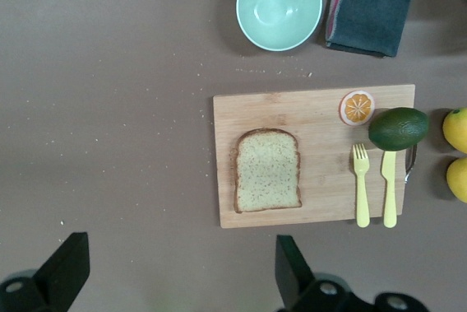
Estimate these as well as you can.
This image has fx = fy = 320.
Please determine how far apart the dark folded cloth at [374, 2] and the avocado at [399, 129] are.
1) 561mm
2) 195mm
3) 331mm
2
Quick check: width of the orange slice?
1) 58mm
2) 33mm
1
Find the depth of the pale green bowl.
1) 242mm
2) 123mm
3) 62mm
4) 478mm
4
